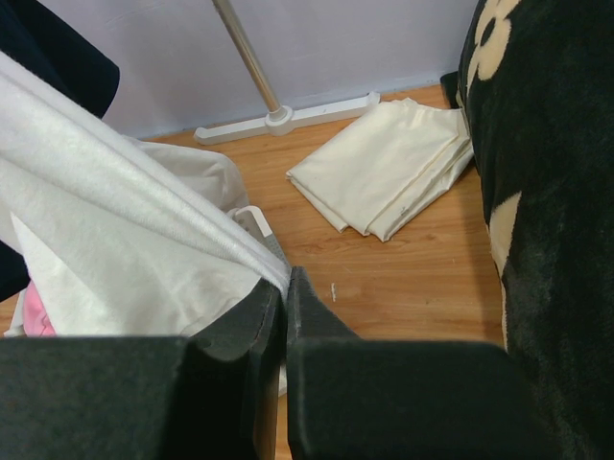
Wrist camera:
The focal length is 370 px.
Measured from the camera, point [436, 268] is 0.425 m away.
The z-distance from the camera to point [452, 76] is 0.642 m.
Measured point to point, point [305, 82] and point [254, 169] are 0.216 m apart.
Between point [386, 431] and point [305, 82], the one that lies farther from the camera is point [305, 82].
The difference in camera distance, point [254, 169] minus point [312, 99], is -0.101 m.
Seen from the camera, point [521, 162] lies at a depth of 0.242 m.
